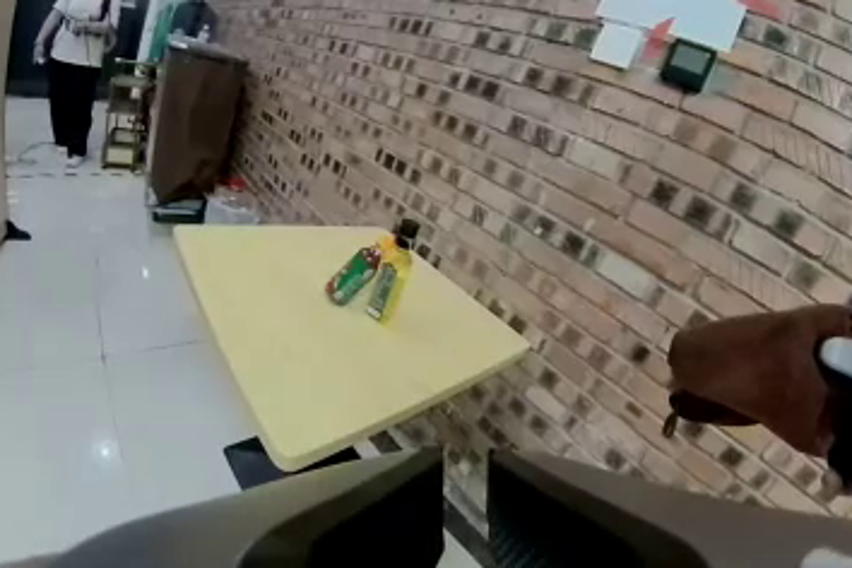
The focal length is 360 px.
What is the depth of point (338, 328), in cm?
62.4
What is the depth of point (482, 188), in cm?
90.9
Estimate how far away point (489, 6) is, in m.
0.839
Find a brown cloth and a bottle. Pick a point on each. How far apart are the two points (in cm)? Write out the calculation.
Brown cloth: at (737, 371), depth ≈ 21.8 cm
Bottle: at (347, 282), depth ≈ 65.4 cm
Gap across the image ≈ 41.1 cm
Depth gap = 65.4 − 21.8 = 43.6 cm
Total distance = √(gap across the image² + depth gap²) = √(41.1² + 43.6²) = 59.9 cm
